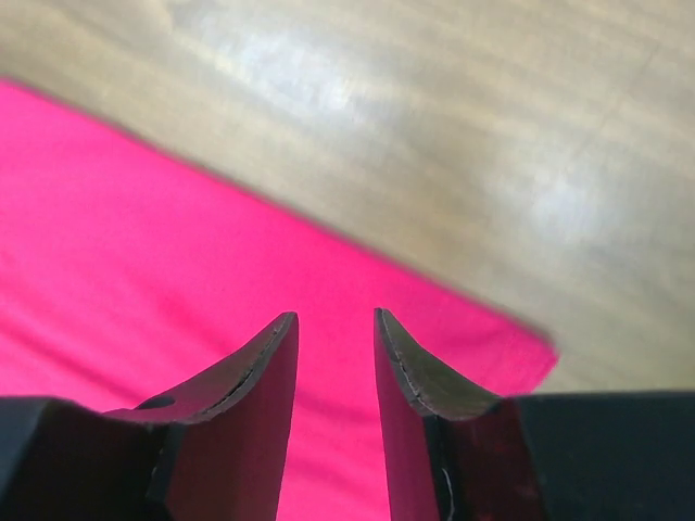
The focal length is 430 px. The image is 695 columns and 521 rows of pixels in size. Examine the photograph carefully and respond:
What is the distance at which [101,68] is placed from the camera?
0.784ft

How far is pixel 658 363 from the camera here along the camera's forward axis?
207mm

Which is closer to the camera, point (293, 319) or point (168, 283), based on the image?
point (293, 319)

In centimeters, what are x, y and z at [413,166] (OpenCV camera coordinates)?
(3.1, -4.8, 21.2)

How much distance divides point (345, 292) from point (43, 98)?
0.214 m

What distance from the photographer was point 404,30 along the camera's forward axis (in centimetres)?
19.7

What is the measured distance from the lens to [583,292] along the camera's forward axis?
0.207m

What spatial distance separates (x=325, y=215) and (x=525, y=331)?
120 mm

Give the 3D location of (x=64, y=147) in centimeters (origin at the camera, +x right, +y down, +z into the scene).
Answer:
(-17.3, -7.1, 25.8)

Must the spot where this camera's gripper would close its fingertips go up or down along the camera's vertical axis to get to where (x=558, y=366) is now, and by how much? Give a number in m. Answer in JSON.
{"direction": "down", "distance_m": 0.034}

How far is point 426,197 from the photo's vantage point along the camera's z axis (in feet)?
0.701

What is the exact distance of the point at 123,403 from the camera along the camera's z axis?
0.984 feet

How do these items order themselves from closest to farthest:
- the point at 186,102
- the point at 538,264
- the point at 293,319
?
the point at 293,319 → the point at 538,264 → the point at 186,102

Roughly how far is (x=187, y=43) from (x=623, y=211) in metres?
0.231

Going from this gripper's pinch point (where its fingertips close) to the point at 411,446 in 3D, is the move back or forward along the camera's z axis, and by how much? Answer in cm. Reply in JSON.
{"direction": "back", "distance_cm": 9.1}

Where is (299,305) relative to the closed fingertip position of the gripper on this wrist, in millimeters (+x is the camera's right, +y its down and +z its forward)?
(-24, 5, 97)

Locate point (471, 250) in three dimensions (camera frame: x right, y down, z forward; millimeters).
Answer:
(61, -7, 215)

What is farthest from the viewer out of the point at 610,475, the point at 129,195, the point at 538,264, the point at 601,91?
the point at 129,195

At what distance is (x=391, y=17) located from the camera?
197mm

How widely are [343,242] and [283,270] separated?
39mm

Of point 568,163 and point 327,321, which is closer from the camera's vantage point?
point 568,163

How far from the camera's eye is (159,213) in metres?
0.253

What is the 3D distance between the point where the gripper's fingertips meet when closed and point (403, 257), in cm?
8.6

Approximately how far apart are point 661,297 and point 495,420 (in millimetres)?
214

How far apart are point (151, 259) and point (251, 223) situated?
0.073 metres

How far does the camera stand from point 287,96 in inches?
8.57

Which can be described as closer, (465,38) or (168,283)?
(465,38)
